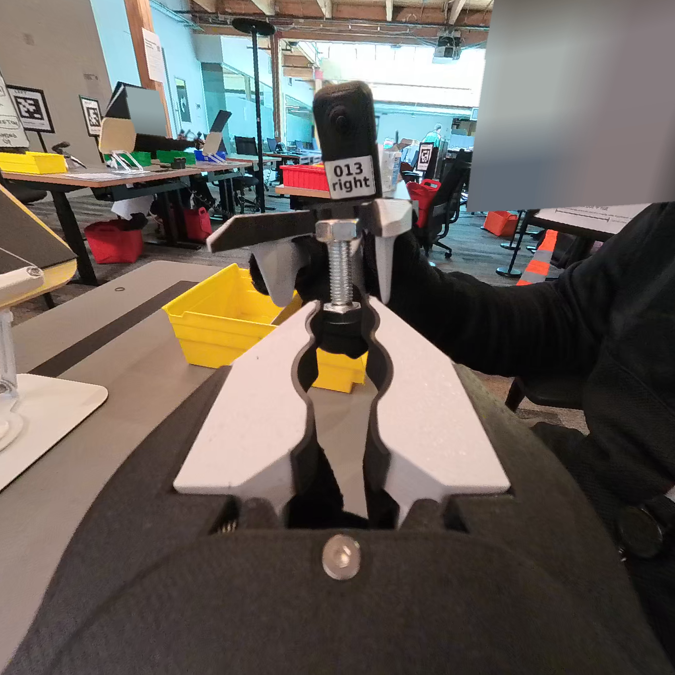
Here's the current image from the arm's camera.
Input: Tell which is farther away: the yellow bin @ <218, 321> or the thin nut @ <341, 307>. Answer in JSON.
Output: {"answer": "yellow bin"}
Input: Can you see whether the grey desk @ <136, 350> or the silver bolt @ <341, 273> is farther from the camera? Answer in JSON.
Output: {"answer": "grey desk"}
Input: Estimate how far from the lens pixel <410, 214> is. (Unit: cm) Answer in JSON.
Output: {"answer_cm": 17.7}
